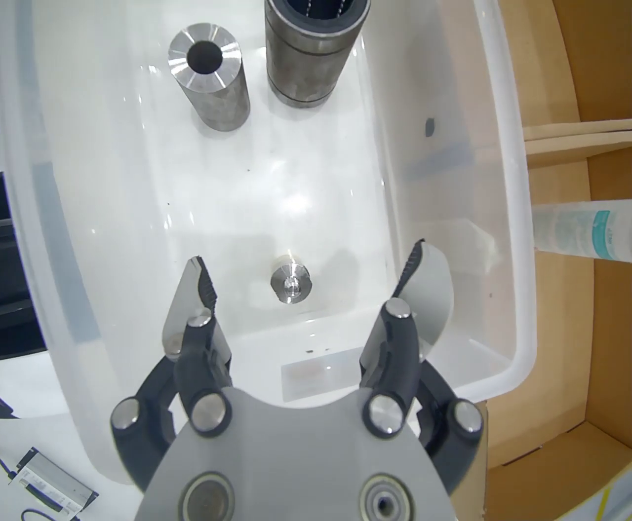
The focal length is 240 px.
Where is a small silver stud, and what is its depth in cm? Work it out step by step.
Position in the image: (291, 287)
Edge pixels: (277, 258), (302, 300)
Span in pixels = √((302 − 277)² + (300 − 258)²) = 49 px
Real span ≈ 3.7 cm
Distance = focal length × real span / span in pixels = 240 × 3.7 / 49 = 18.1 cm
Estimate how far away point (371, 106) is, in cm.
17.7
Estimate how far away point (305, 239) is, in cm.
18.3
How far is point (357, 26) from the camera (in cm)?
10.6
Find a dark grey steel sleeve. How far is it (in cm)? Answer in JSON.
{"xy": [316, 49], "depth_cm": 11.0}
